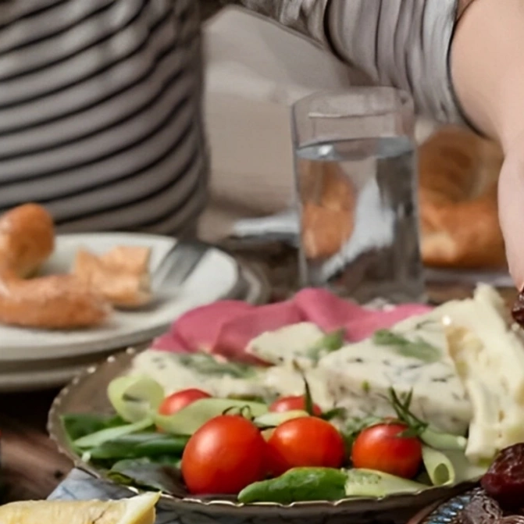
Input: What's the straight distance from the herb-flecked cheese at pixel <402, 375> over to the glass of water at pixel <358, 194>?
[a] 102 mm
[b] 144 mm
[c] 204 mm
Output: [c] 204 mm
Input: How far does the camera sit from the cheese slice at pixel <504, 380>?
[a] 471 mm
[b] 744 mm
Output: [b] 744 mm
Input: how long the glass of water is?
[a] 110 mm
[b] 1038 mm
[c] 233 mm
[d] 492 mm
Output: [a] 110 mm
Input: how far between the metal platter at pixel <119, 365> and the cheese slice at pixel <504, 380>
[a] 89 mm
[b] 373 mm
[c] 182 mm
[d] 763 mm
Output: [c] 182 mm
